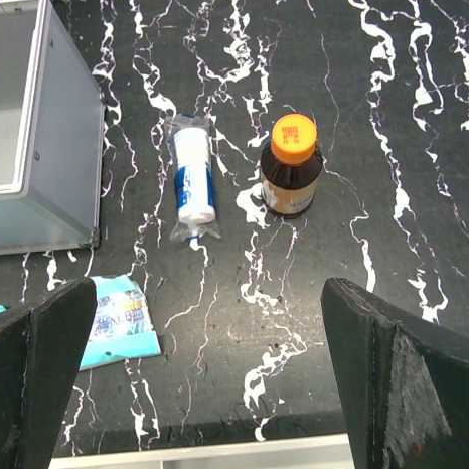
Q1. the orange cap, width
(Unit: m) Just the number.
A1. 0.028

Q2. Find the depth of the orange cap. (Unit: m) Just the number.
A2. 0.252

